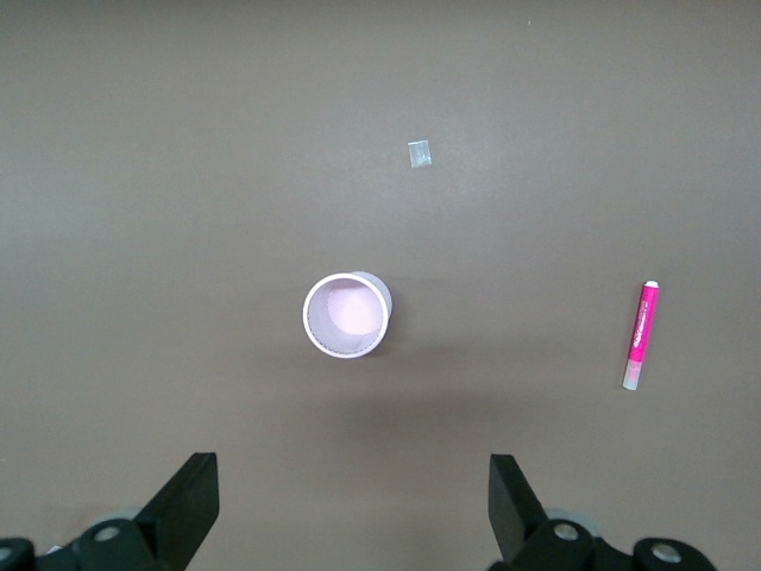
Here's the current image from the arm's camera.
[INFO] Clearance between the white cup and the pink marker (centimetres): 29.1
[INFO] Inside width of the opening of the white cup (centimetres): 8.1
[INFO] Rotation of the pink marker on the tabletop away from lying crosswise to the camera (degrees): 82
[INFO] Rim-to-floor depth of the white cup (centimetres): 9.0
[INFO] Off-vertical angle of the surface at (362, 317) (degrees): 87
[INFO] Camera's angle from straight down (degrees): 8
